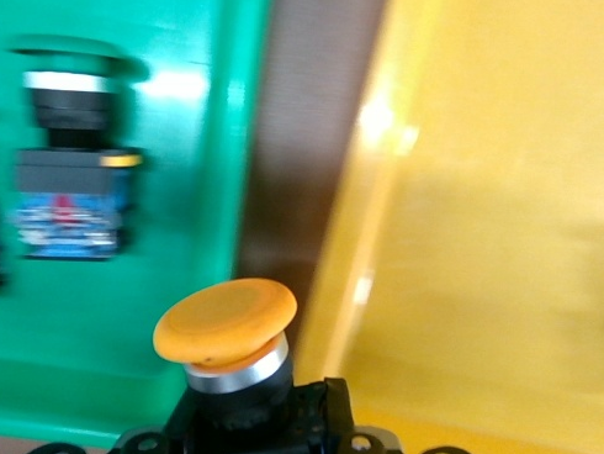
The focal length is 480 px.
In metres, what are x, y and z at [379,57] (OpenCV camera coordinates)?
(0.026, -0.057, 0.162)

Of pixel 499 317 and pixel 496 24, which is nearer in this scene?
pixel 496 24

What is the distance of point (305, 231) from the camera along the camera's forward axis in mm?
202

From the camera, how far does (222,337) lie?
11.8cm

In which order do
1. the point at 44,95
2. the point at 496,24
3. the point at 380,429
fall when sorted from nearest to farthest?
the point at 380,429 → the point at 44,95 → the point at 496,24

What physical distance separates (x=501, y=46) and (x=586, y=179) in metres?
0.066

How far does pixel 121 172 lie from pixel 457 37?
140 mm

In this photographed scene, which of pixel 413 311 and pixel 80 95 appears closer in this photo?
pixel 80 95

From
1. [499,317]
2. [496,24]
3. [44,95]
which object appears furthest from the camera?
[499,317]

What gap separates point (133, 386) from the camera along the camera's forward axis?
0.205 m

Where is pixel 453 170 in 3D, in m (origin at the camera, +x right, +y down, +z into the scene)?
(0.062, -0.023, 0.198)

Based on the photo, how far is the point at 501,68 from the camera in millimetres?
191

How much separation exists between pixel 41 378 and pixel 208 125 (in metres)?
0.130

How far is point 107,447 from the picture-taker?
0.192 m

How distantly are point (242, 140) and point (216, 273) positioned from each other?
51 mm

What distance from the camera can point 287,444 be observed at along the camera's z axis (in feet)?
0.403

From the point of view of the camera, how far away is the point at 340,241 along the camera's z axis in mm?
175

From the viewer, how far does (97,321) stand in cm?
20.4

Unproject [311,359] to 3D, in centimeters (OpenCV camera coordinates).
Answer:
(0.4, 5.1, 18.4)

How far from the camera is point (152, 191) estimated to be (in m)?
0.196

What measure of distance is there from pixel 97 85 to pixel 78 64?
0.035 feet

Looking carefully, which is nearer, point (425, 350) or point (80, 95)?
point (80, 95)

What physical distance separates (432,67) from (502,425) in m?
0.163
